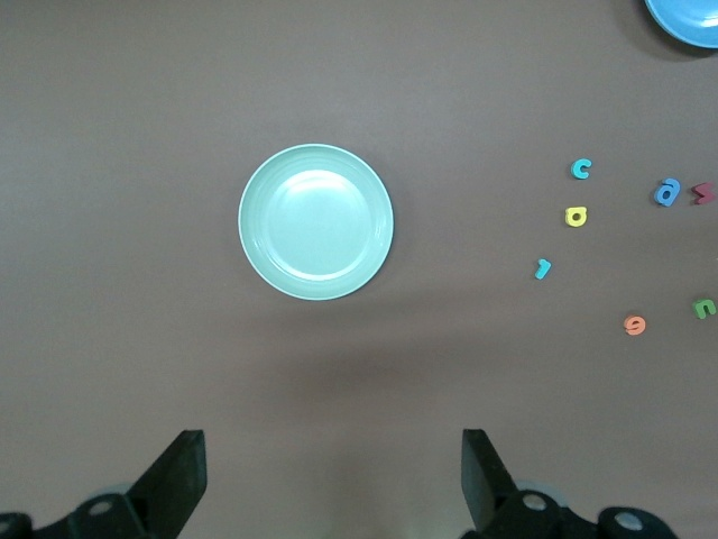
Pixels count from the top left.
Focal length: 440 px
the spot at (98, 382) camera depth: 0.616 m
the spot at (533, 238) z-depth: 0.572 m
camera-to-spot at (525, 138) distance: 0.551 m
